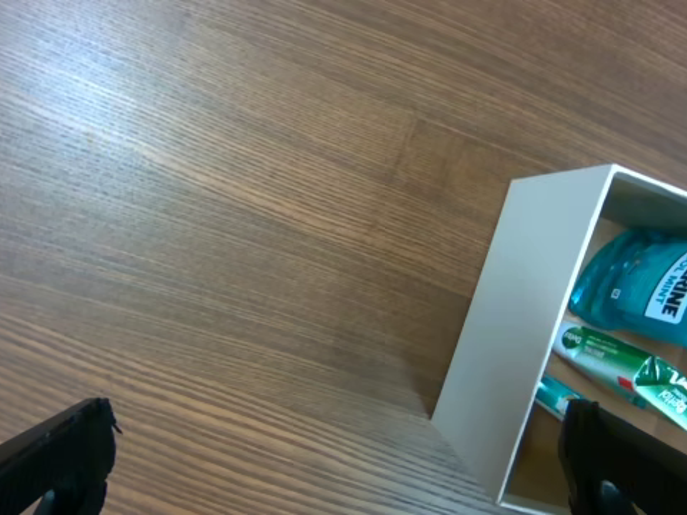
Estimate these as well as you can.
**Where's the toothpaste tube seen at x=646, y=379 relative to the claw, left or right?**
right

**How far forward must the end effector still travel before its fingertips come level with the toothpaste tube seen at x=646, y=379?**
around 5.1 inches

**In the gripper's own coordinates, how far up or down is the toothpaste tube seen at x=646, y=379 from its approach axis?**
3.9 inches down

